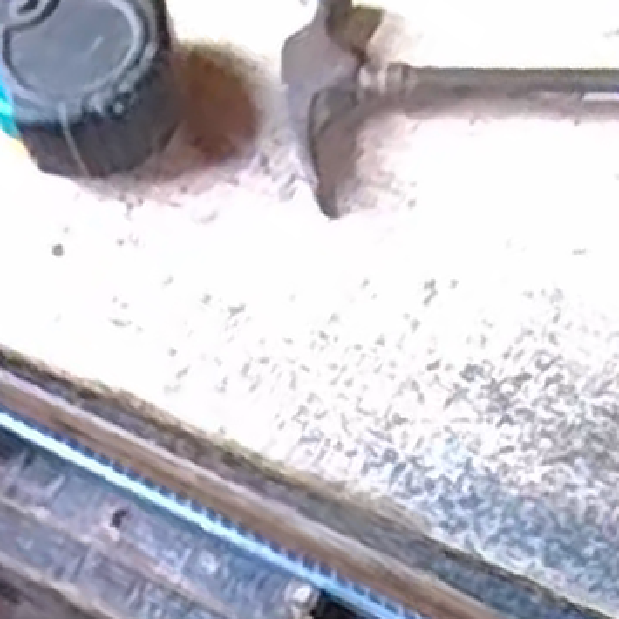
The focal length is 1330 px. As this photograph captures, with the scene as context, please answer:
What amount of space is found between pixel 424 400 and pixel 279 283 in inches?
2.95

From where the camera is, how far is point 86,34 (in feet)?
1.728

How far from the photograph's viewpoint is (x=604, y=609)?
44.4cm

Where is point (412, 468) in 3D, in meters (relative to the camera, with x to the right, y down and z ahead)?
(0.037, 0.058, 0.479)

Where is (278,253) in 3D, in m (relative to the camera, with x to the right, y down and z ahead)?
(-0.012, -0.021, 0.526)

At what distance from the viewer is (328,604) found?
461 mm

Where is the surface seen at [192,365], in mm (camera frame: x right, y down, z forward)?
(-44, 22, 509)

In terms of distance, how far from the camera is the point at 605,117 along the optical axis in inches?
20.77

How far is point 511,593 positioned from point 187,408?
0.140 meters

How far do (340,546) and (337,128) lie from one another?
0.175 meters

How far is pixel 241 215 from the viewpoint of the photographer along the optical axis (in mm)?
537

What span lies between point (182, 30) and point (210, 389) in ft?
0.534

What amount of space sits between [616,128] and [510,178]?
0.047m

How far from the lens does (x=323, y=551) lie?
45.9cm

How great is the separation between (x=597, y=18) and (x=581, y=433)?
190 millimetres

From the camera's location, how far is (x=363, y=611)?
453 millimetres

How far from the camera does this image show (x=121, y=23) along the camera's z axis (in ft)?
1.725

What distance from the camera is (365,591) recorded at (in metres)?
0.457
